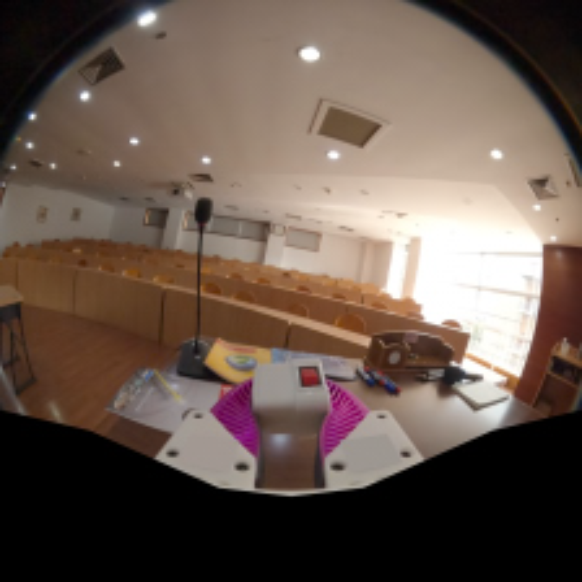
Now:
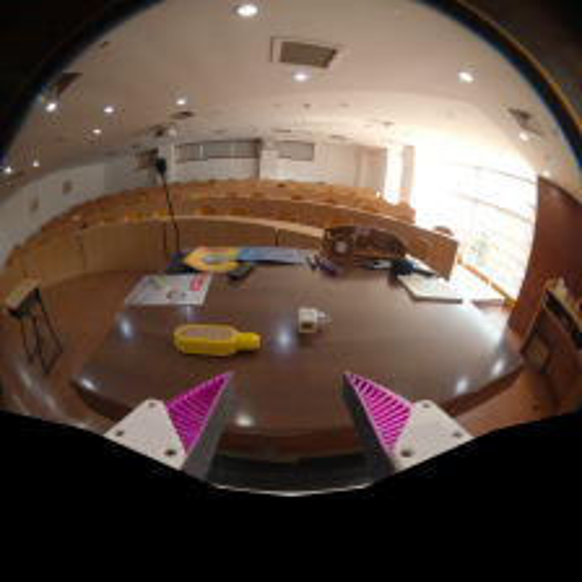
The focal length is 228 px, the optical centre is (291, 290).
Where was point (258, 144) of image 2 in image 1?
[266, 227]
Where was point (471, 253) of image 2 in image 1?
[473, 342]
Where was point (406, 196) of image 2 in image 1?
[410, 290]
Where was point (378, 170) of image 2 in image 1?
[381, 264]
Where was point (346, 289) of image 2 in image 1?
[418, 412]
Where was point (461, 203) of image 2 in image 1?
[464, 294]
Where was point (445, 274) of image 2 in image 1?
hidden
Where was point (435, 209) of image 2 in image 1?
[437, 302]
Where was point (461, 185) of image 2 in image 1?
[464, 275]
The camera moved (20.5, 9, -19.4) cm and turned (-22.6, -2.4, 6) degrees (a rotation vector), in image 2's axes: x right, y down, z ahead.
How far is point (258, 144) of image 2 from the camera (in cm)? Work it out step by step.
In image 1: (266, 227)
Lens distortion: too large to triangulate
Depth ≈ 626.0 cm
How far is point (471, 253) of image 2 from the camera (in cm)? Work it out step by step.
In image 1: (473, 342)
Lens distortion: too large to triangulate
Depth ≈ 382.2 cm
